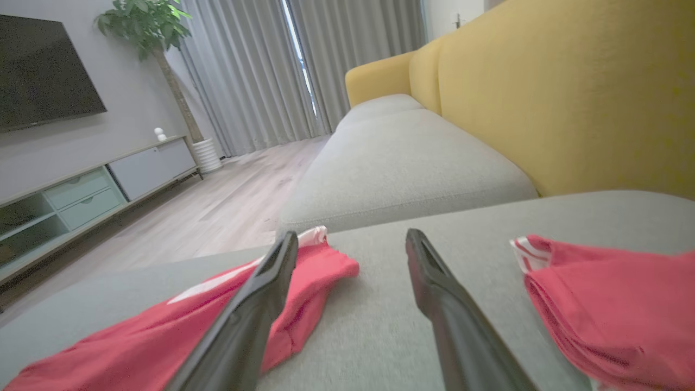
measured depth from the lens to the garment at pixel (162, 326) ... 23.1 cm
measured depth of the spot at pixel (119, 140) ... 235.2 cm
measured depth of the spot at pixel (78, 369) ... 19.2 cm
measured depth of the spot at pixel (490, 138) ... 75.4 cm
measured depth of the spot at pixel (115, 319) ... 32.8 cm
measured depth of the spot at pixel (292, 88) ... 335.0 cm
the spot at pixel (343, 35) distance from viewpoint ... 303.4 cm
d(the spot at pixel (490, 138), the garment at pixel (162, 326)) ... 83.5 cm
